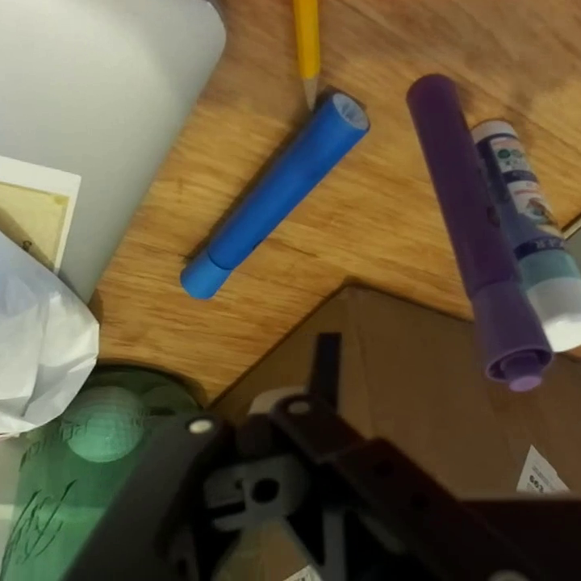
estimated 3D distance, the blue marker at (335, 130) to the purple marker at (514, 344): 0.102m.
required jaw opening for the blue marker at (335, 130): 0.017m.
depth of the blue marker at (335, 130): 0.209m.
